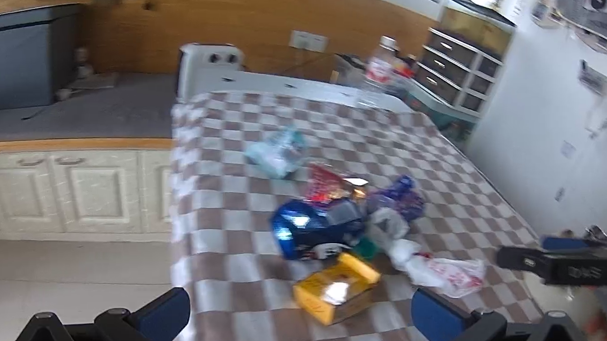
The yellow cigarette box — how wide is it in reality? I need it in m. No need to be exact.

0.06

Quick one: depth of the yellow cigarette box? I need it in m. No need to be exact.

0.33

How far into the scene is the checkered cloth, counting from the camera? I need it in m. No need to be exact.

0.31

